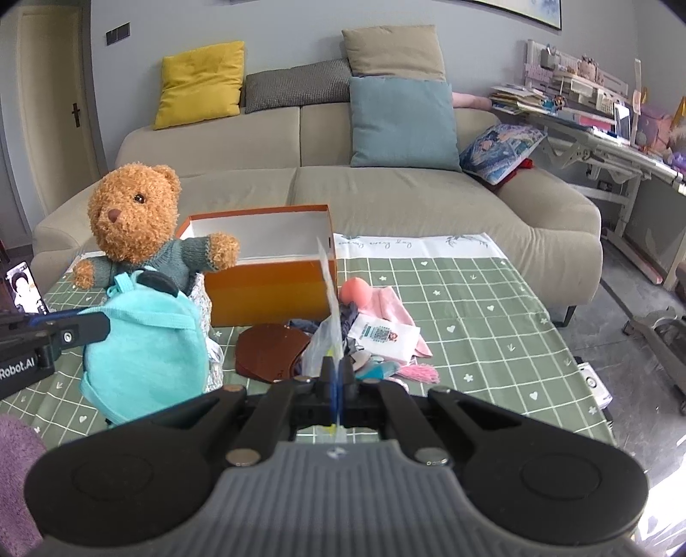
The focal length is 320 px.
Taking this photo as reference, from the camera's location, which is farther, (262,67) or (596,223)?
(262,67)

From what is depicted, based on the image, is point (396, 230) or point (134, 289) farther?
point (396, 230)

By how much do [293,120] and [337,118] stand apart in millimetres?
186

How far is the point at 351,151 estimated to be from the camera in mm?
1233

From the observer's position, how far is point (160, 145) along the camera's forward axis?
3.975ft

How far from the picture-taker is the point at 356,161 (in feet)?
3.735

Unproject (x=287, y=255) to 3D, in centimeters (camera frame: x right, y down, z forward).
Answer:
(-10.6, -7.0, 65.8)

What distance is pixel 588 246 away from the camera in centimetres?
78.1

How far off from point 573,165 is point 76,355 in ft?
6.911

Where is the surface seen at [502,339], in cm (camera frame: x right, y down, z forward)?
(26.0, 8.0, 45.8)

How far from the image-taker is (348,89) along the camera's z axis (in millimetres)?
1183

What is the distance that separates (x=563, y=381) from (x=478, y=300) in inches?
8.52

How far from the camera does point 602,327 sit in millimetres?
979

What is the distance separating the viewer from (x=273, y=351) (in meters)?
0.415

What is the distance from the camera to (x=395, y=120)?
1.107 metres

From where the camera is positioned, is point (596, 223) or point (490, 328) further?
point (596, 223)

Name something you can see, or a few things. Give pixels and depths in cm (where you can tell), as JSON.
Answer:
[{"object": "grey knitted basket", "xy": [202, 296], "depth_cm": 32.9}, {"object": "white tagged packet", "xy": [384, 336], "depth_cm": 44.8}, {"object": "open orange box", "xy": [266, 274], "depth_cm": 44.0}, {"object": "green checked tablecloth", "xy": [472, 300], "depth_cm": 53.9}, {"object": "clear plastic zip bag", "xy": [330, 300]}, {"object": "pink cloth", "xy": [386, 300], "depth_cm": 52.9}]

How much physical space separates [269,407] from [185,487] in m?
0.036
